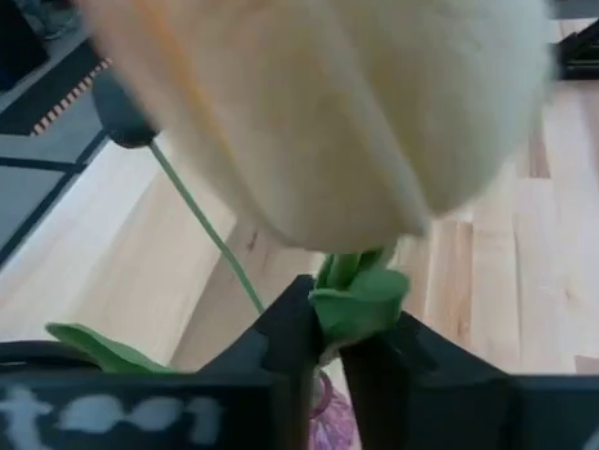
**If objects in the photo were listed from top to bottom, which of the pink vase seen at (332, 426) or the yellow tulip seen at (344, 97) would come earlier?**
the yellow tulip

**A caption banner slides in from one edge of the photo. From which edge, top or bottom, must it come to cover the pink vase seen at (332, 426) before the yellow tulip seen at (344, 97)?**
bottom

